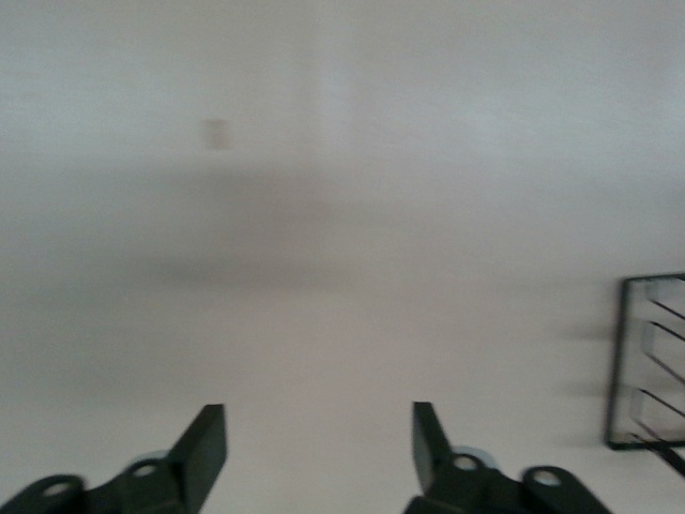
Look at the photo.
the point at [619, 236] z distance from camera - 17.6 in
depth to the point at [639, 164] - 16.8 in
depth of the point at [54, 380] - 19.9 in
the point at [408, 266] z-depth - 18.1 in
